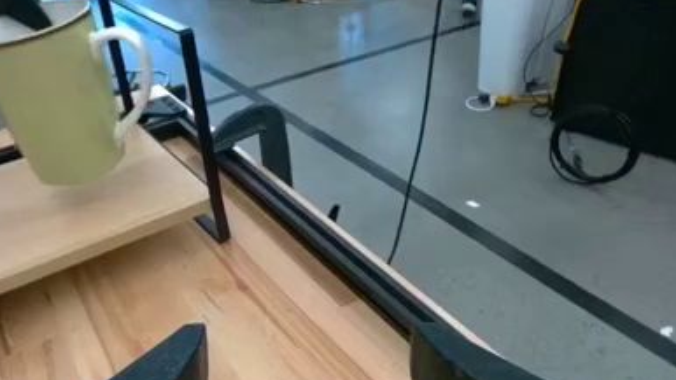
Question: Nudging the mug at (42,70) so it sits nearer the image's vertical centre line means moving it which way, left or right?
Answer: right

Question: Of left or right, which half of the picture contains the mug?
Answer: left

Question: If only the white handle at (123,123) can be moved, which way, left or right, should it go in the camera image to line up with the gripper?
Answer: right

Question: Imagine wiping the image blank with a sideways stroke beginning at the left border. Does the white handle vanish ahead of the centre point?
Answer: yes

